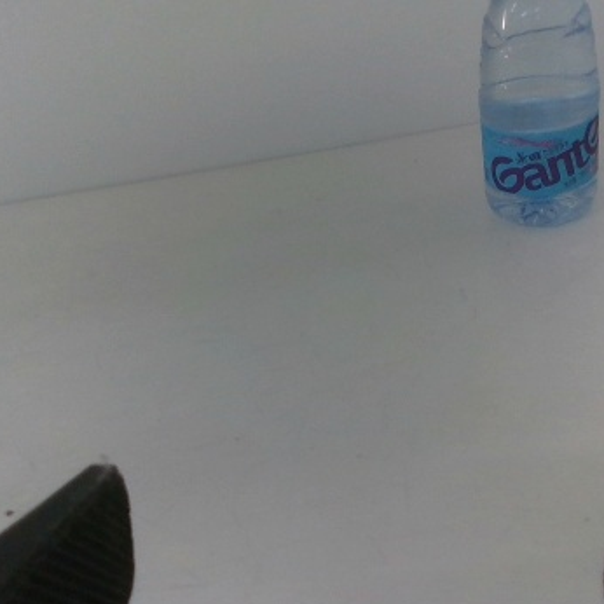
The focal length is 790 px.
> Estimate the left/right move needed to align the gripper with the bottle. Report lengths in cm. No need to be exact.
Right by 10 cm.
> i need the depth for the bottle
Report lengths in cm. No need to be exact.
42 cm.
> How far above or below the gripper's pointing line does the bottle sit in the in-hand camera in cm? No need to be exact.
Up by 4 cm.
